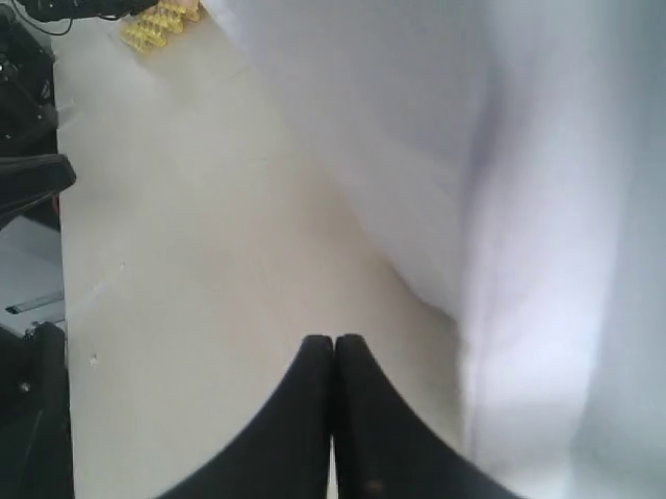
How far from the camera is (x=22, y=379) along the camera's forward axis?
0.458m

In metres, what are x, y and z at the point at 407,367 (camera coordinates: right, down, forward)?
(0.051, 0.092, 0.342)

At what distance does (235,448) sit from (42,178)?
0.389 m

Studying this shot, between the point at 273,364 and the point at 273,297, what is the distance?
0.210 ft

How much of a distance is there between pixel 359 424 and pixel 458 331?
27.6 centimetres

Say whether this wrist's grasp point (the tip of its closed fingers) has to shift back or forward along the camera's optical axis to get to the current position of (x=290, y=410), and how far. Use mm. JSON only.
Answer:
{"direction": "back", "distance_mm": 37}

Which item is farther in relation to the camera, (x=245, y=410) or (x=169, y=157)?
(x=169, y=157)

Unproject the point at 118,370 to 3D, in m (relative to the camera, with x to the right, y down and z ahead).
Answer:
(-0.187, 0.124, 0.453)

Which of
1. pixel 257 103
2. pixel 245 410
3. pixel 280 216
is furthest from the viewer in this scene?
pixel 257 103

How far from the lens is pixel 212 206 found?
0.564 meters

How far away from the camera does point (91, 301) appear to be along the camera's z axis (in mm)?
539

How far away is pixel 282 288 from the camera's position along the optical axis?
0.438m

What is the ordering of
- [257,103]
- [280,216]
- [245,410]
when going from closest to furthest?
1. [245,410]
2. [280,216]
3. [257,103]

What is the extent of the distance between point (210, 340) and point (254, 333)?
0.042 metres

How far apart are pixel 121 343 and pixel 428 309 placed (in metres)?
0.288

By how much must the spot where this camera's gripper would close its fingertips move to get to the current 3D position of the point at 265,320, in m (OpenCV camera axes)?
(-0.053, 0.044, 0.301)

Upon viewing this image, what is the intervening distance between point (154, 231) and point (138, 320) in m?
0.126

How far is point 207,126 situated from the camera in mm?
699

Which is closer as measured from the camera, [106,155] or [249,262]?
[249,262]

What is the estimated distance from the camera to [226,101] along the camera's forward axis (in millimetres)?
726

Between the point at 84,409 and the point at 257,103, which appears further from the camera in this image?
the point at 257,103

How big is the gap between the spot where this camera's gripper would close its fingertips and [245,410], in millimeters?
277

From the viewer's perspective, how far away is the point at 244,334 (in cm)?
42.1

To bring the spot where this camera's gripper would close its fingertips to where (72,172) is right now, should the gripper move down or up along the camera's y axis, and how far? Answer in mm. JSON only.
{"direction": "up", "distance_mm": 77}

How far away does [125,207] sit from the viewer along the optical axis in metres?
0.645

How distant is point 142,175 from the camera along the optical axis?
2.243ft

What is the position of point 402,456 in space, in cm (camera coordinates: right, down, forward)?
(1.0, 3.1, 7.0)
